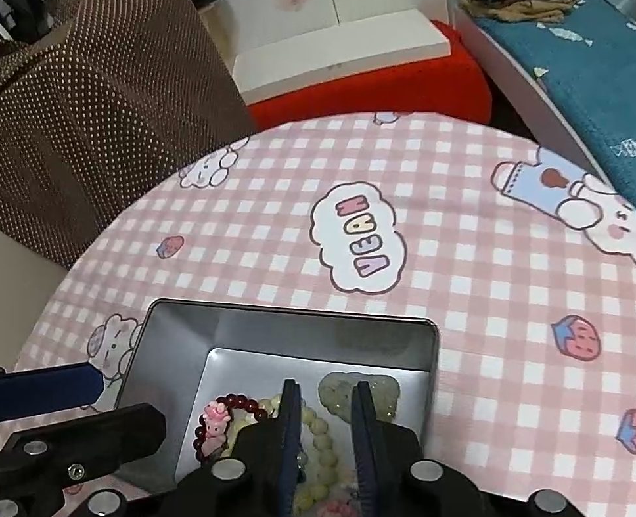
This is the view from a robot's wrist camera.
[request] depth from camera for point (292, 27)
No need to be exact.
[reply] 118 centimeters
[request] Work out how far point (260, 219) is from the camera's viewpoint. No need to be exact.
[reply] 31 centimeters
[request] What's the camera depth reading for point (549, 164)? No need to be exact.
[reply] 26 centimeters
[request] In terms of distance to the camera, which is greater: point (562, 503) or point (136, 148)?
[reply] Point (136, 148)
